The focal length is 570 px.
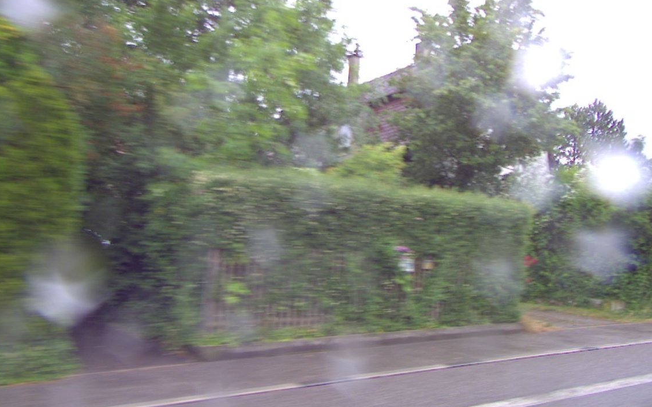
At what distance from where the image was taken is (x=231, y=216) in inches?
295

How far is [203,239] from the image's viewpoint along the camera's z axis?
7182 mm

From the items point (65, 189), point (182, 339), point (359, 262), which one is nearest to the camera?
point (65, 189)

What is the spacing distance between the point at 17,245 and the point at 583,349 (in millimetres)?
8158

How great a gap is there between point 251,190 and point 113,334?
359cm

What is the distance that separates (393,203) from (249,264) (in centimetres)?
268

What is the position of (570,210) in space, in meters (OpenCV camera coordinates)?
(6.32, 0.20, 15.89)

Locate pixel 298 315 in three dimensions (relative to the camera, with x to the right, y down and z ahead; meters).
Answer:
(-0.39, 1.51, 7.94)

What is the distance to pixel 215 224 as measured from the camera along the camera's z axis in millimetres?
7206

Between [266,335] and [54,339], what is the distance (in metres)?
2.74

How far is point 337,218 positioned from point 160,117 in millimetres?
3153

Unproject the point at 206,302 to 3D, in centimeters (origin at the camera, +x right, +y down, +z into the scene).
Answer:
(-156, 123, 718)

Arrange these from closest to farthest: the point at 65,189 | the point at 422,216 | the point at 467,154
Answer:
1. the point at 65,189
2. the point at 422,216
3. the point at 467,154

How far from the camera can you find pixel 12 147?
5.97m

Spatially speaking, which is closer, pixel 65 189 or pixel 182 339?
pixel 65 189

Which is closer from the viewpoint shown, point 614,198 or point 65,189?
point 65,189

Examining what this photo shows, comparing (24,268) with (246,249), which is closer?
(24,268)

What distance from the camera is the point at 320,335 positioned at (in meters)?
8.07

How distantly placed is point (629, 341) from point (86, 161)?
9355 millimetres

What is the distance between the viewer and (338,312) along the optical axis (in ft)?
27.6

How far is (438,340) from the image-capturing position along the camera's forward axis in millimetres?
9340

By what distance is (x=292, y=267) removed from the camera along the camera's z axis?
7.93 m

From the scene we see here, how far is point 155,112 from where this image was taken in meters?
9.24
